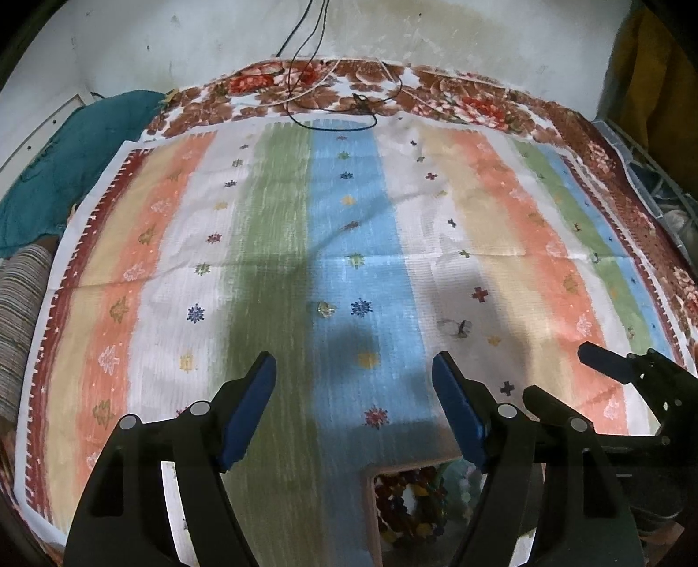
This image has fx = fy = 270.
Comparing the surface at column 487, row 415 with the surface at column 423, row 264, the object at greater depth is the surface at column 423, row 264.
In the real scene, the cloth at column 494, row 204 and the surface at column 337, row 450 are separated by 42.6cm, point to point.
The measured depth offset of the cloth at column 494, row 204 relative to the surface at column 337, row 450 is 19.2cm.
